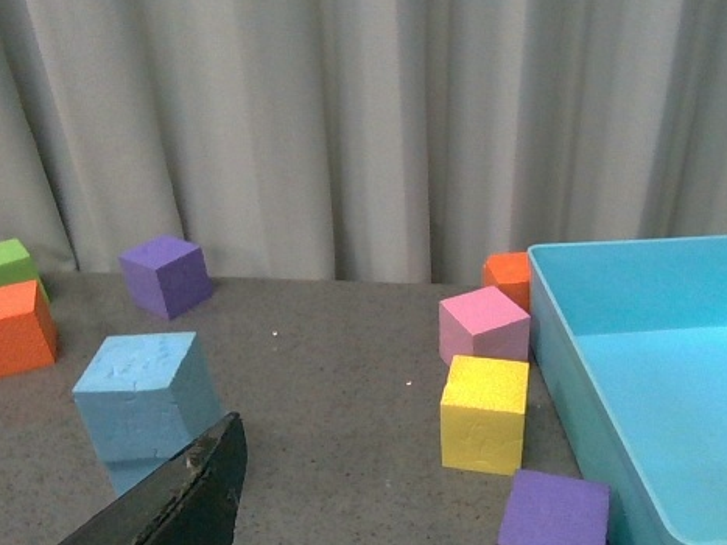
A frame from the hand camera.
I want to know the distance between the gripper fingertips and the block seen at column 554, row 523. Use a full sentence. The gap between the jaw tips and the block seen at column 554, row 523 is about 275 millimeters.
